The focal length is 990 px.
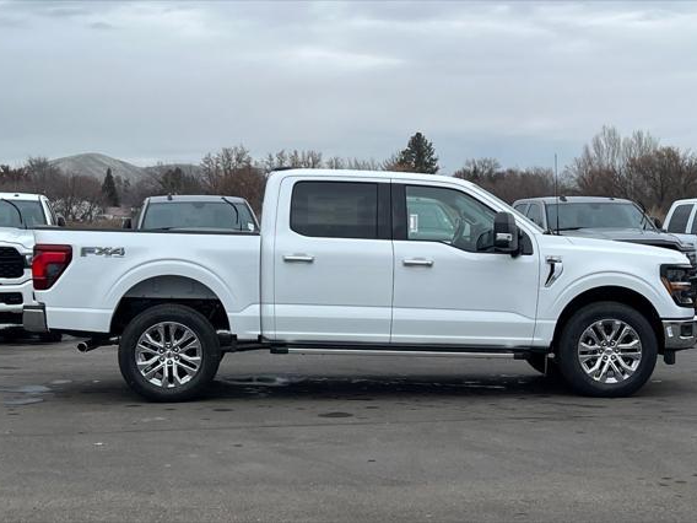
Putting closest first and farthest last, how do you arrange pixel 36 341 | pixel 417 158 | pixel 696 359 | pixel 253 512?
1. pixel 253 512
2. pixel 696 359
3. pixel 36 341
4. pixel 417 158

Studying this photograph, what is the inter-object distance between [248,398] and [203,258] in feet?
4.74

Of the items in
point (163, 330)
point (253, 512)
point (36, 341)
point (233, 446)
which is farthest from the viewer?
point (36, 341)

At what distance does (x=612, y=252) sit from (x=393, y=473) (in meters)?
3.76

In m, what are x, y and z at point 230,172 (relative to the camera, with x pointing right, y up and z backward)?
(-4.78, 3.59, -39.82)

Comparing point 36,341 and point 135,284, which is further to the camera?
point 36,341

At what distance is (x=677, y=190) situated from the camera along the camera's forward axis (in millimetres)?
38950

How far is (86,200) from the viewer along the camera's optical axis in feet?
125

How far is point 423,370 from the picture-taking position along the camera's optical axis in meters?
11.3

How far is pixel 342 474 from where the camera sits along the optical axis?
21.5 ft

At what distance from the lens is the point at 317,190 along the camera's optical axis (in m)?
9.24

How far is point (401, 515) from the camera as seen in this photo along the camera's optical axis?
5685 millimetres

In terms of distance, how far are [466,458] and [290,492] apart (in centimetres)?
147

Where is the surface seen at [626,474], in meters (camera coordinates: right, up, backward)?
(1.86, -1.42, -6.57)

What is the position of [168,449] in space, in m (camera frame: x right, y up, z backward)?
(-1.31, -1.37, -7.20)

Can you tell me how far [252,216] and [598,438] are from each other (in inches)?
349

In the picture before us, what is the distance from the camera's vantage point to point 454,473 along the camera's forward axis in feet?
21.6

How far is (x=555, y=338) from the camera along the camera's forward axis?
9.32 meters

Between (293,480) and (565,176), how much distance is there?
46.8 meters

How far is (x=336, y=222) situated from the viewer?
360 inches

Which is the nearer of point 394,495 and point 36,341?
point 394,495

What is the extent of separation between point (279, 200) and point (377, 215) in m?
0.92
